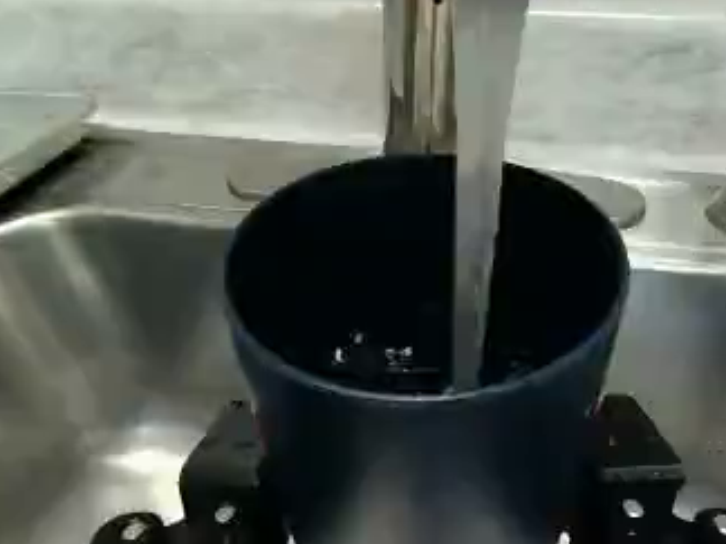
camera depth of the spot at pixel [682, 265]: 27.0 cm.
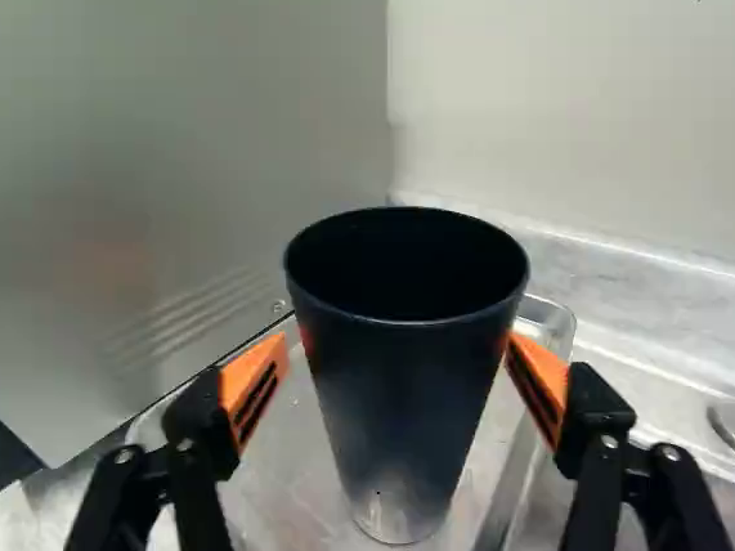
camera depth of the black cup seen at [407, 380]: 8.7 cm.
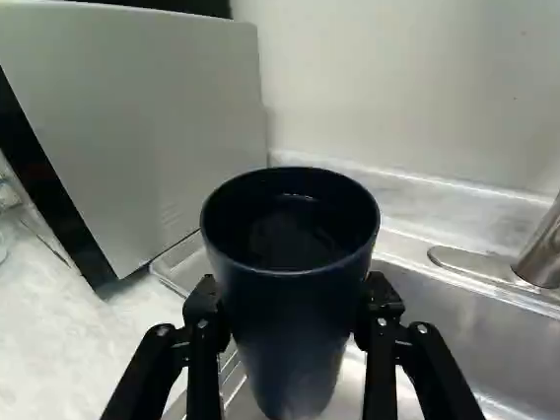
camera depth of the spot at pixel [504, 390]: 32.2 cm.
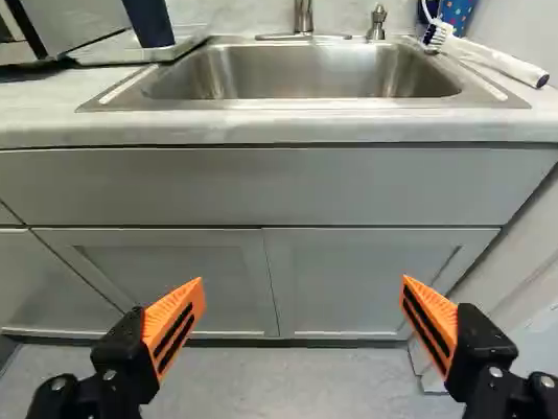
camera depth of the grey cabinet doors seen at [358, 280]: 57.6 cm.
